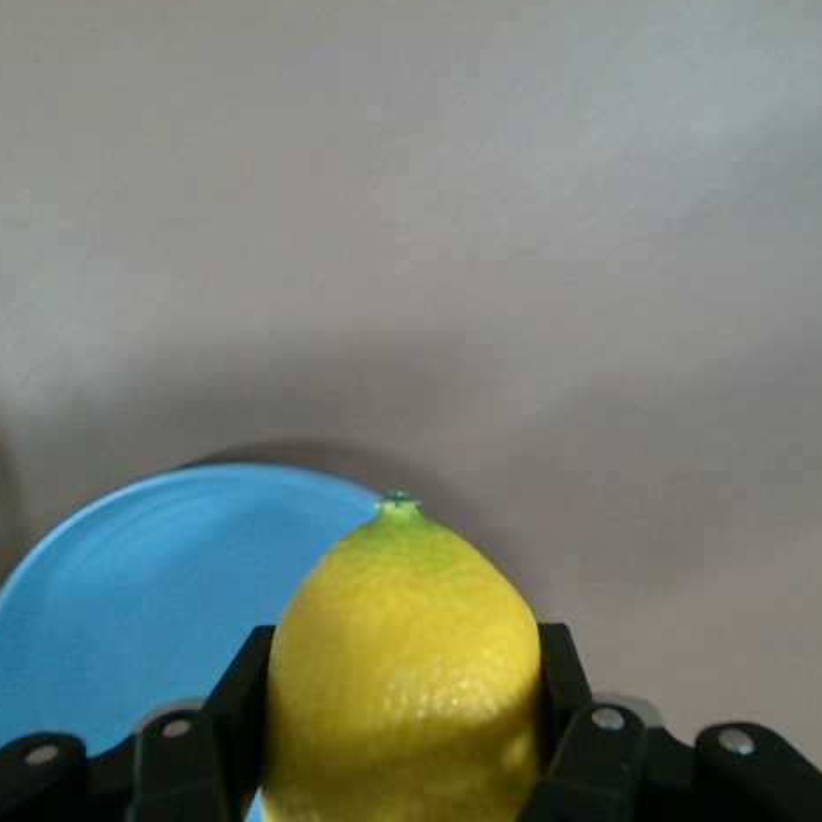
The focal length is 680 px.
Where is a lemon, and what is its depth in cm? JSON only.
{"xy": [403, 712], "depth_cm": 11.4}
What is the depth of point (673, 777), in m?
0.106
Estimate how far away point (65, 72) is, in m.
0.230
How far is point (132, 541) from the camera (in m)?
0.249
